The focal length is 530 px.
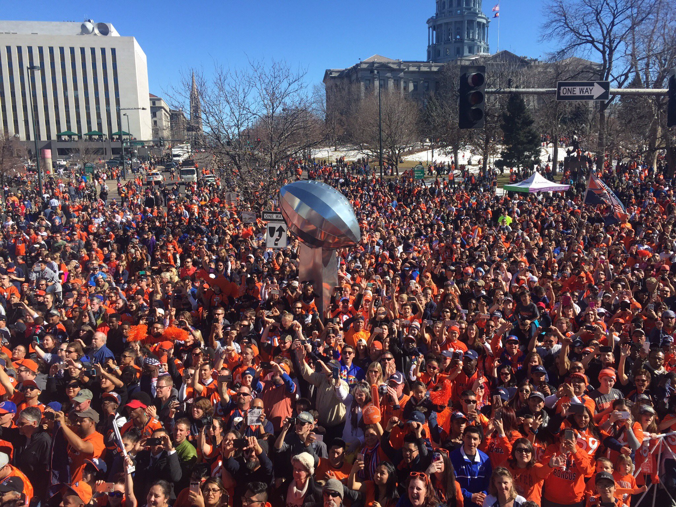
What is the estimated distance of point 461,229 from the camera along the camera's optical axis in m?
15.6

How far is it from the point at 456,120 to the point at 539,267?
3940 cm

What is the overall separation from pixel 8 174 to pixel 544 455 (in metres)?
46.0

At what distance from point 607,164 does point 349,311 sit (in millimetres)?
35092

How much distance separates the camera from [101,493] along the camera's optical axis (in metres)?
4.05

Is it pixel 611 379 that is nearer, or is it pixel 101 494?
pixel 101 494

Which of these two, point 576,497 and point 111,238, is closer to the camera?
point 576,497

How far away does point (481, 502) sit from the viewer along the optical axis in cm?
394

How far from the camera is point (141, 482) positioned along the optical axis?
4238mm

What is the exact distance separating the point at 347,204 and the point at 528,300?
11.3 ft

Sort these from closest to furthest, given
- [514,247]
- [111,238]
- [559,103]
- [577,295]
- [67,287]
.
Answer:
[577,295] → [67,287] → [514,247] → [111,238] → [559,103]

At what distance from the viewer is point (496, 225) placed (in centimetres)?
1664

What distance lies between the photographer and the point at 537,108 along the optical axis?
5947 centimetres

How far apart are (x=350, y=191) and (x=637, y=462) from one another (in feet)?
76.1

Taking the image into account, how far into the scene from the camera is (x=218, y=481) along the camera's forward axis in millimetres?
3898

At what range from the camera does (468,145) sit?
2031 inches

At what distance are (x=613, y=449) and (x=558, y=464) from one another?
68 centimetres

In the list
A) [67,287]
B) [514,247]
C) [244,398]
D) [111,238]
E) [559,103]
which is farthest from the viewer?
[559,103]

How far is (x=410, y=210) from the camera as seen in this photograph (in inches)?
813

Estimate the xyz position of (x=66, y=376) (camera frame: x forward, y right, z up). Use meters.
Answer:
(5.95, -3.07, -1.39)

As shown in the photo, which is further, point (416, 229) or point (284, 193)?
point (416, 229)

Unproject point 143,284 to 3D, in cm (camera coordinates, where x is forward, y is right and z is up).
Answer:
(963, -355, -56)

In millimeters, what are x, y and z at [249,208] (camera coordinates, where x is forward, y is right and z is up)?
(18266, -3063, 1563)
